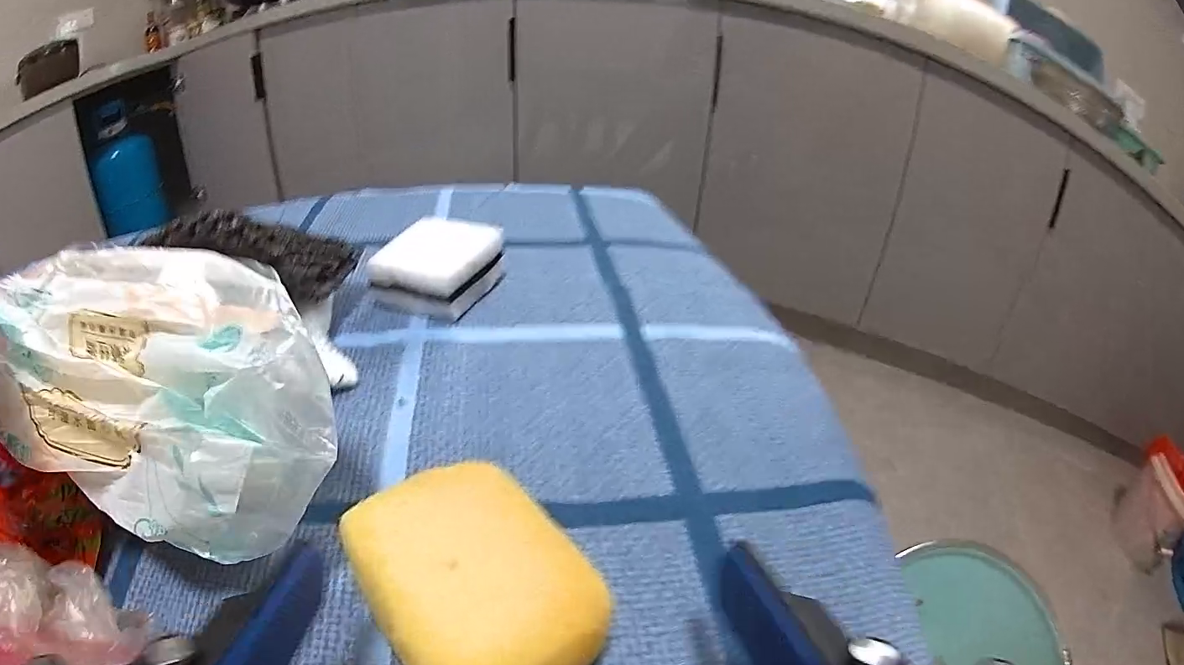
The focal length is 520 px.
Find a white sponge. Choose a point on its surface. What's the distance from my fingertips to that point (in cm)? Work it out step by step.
Where the fingertips would meet: pixel (522, 547), depth ≈ 12.9 cm
White sponge: pixel (438, 256), depth ≈ 25.7 cm
Ahead = object depth − fingertip depth = 25.7 − 12.9 = 12.8 cm
Right of the fingertips ≈ -4.2 cm
Down from the fingertips ≈ -11.3 cm
Straight-line distance = √(ahead² + right² + down²) = √(12.8² + (-4.2)² + (-11.3)²) = 17.6 cm
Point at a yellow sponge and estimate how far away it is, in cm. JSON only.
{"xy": [476, 593], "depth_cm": 12.1}
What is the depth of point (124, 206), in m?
1.348
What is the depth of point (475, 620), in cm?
11.5
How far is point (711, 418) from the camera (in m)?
0.204
